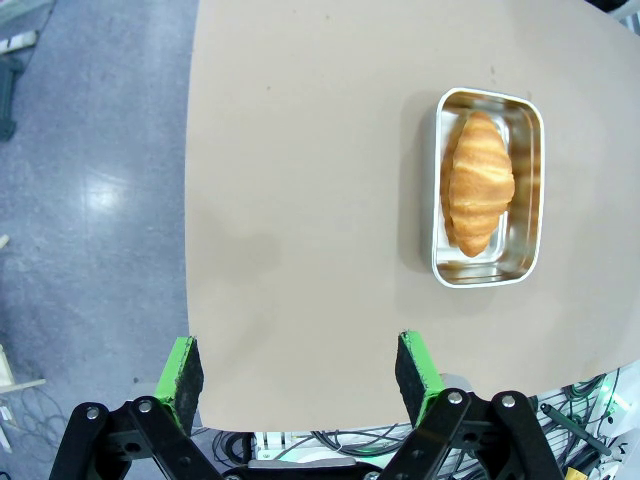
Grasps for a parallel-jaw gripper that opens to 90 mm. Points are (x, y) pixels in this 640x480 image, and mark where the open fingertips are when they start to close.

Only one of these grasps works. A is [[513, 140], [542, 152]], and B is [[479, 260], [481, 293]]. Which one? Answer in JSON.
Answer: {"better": "B", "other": "off_balance"}

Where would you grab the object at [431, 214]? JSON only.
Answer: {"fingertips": [[485, 77], [487, 123]]}

